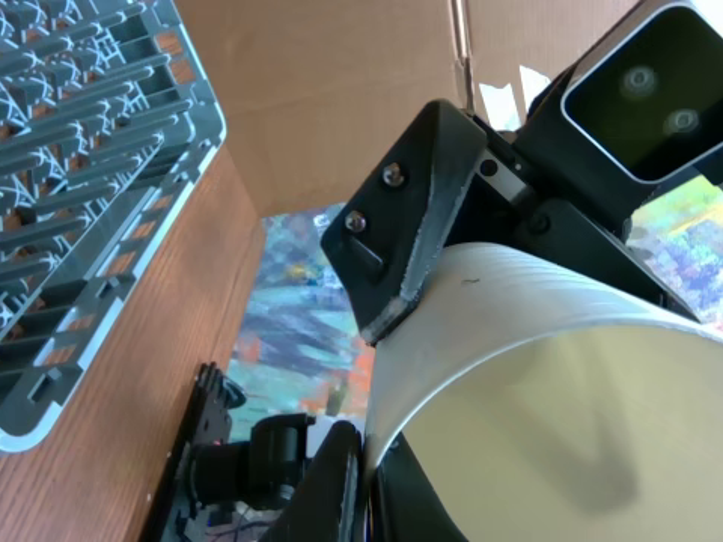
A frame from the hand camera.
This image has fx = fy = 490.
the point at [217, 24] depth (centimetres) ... 74.9
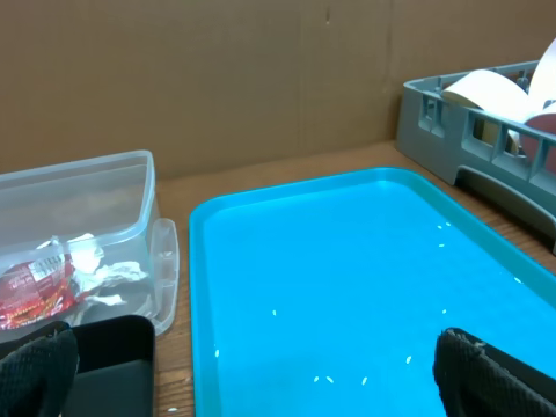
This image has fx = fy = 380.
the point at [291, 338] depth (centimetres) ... 30.1
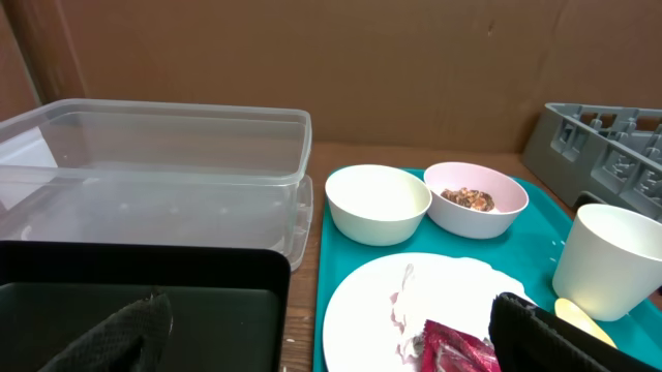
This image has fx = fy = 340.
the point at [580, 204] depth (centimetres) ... 45.1
